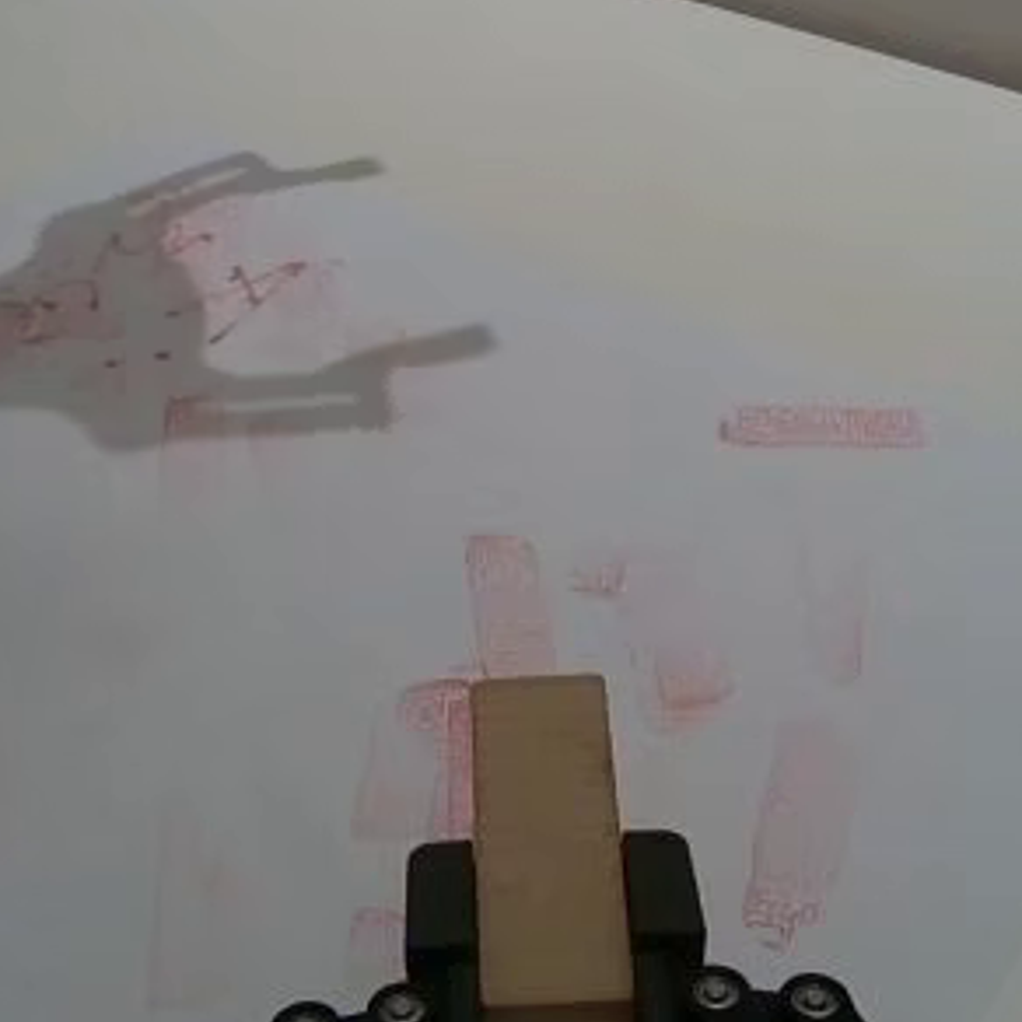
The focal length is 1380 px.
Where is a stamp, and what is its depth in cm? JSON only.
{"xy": [544, 817], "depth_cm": 16.7}
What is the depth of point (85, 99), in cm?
37.8
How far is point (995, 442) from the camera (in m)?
0.25
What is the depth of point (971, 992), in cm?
18.2
